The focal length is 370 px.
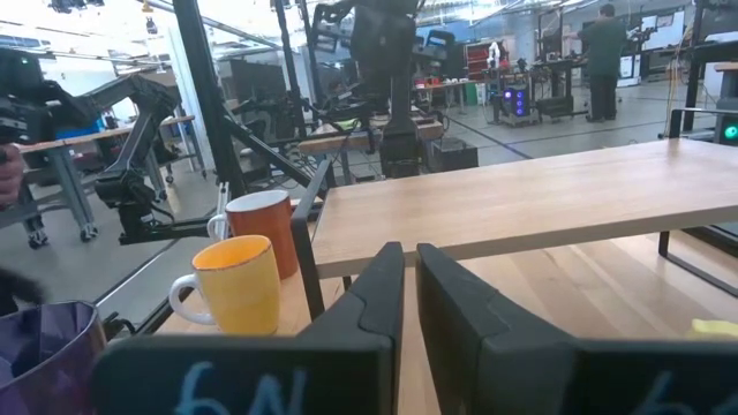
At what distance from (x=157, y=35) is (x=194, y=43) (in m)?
4.104

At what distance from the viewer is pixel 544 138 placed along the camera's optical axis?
347.9cm

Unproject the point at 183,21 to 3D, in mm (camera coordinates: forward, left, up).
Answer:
(675, 336, 338)

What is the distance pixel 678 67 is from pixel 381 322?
506.4 centimetres

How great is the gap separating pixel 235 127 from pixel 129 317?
1.279ft

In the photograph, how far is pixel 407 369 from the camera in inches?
13.55

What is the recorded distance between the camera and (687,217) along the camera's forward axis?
0.813 feet

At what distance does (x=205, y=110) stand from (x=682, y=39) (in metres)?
4.817

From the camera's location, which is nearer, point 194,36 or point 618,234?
point 618,234

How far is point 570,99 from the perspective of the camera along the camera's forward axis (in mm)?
3977

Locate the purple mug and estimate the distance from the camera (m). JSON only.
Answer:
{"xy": [46, 339], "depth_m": 0.228}

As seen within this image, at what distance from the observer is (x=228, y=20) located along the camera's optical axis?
11.763 ft

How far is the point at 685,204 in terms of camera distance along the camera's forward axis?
0.841ft

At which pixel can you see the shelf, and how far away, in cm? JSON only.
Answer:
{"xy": [519, 201], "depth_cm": 30.7}

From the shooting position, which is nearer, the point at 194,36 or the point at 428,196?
the point at 428,196

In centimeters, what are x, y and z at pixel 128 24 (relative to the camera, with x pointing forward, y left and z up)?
(386.6, 250.7, 190.4)

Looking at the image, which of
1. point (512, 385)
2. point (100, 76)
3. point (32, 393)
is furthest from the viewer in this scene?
point (100, 76)

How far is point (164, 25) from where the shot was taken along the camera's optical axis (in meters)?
3.959

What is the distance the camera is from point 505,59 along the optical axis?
406.7cm
